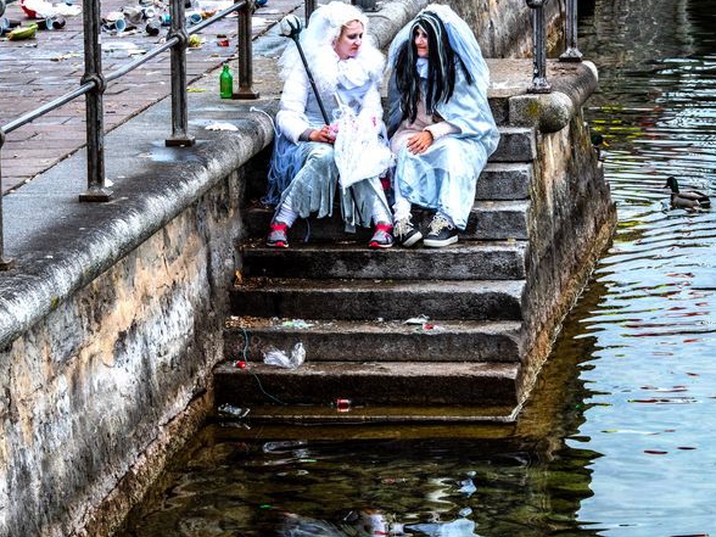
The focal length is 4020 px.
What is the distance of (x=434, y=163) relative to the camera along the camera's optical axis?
59.9 ft

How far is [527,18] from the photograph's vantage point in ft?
118

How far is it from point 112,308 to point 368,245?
3.66 metres

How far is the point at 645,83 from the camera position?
32.7m

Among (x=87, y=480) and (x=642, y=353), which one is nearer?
(x=87, y=480)

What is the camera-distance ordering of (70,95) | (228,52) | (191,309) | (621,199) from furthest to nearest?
(621,199) → (228,52) → (191,309) → (70,95)

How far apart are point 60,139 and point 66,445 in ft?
12.9

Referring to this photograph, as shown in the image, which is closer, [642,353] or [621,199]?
[642,353]

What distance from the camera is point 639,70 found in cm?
3395

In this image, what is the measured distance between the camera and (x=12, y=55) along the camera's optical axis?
21.9m

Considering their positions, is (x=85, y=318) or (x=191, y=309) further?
(x=191, y=309)

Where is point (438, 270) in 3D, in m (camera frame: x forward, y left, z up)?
(18.04, -0.36, -0.01)

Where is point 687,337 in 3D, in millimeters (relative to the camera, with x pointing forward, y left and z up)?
(19193, -1573, -331)

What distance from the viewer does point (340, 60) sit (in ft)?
60.4

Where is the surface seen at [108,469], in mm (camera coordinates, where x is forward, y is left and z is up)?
(14596, 903, -729)

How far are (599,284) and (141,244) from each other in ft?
21.5

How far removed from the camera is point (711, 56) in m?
34.7

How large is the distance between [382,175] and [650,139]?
10.3m

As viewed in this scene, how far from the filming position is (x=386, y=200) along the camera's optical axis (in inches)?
721

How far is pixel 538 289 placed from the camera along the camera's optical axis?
18879mm

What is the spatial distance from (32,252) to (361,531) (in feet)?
6.24

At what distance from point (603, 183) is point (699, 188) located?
5.87 ft

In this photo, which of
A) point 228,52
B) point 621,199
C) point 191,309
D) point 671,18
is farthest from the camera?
point 671,18
